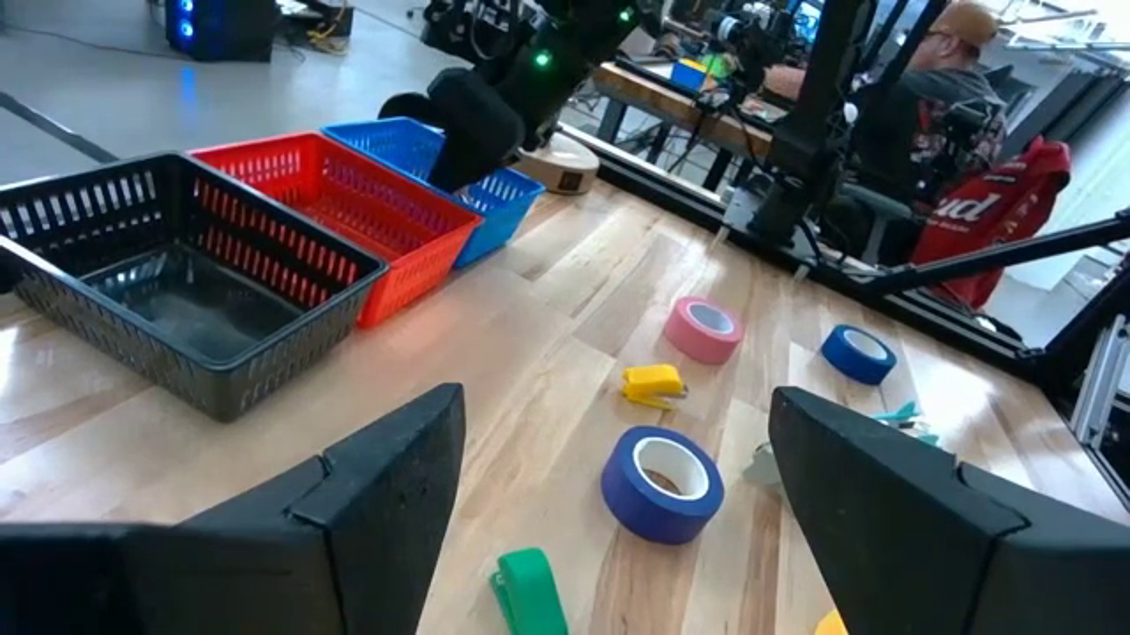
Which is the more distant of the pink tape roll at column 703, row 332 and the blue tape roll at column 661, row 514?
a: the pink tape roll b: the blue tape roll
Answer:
a
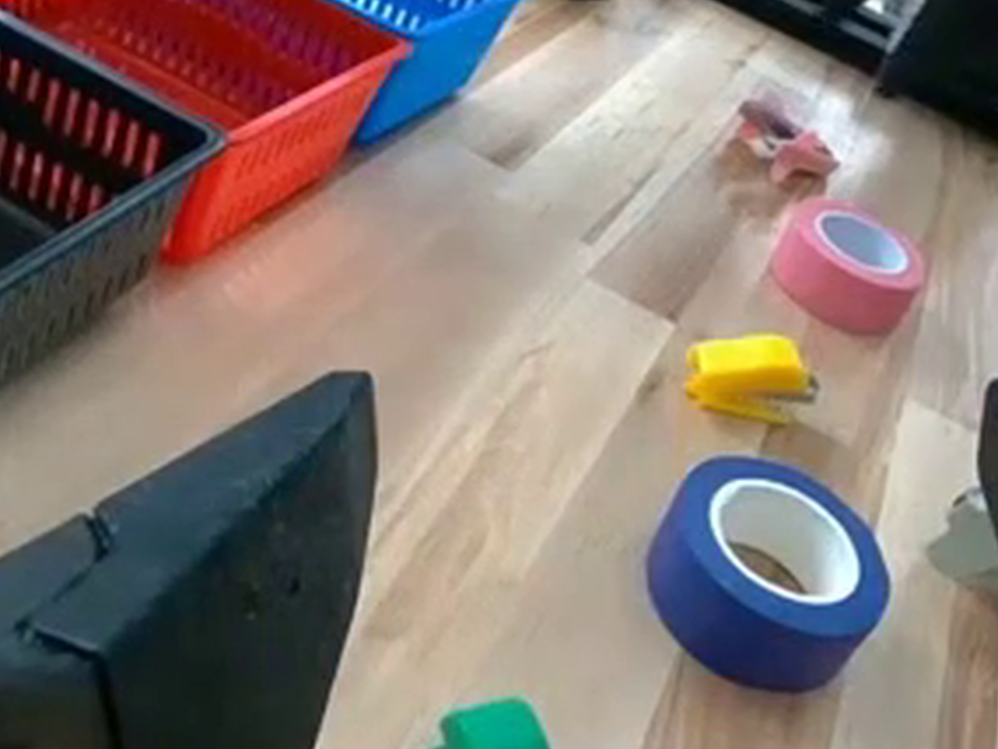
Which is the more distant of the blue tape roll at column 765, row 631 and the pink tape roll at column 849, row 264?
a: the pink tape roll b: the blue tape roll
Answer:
a
